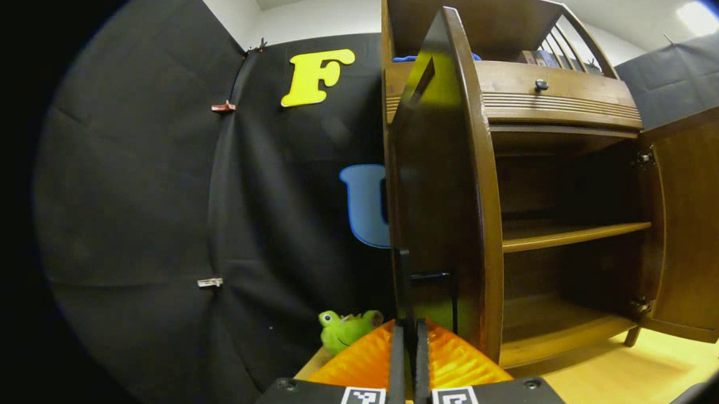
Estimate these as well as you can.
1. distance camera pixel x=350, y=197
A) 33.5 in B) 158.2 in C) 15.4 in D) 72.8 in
A) 33.5 in
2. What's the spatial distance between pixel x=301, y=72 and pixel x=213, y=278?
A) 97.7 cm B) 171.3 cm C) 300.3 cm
A) 97.7 cm
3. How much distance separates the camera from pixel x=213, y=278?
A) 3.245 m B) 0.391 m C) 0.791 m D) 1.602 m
C) 0.791 m
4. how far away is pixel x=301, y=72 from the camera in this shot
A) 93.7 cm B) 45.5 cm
A) 93.7 cm
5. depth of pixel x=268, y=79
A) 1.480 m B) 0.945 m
B) 0.945 m
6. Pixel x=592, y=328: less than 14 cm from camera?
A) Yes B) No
B) No
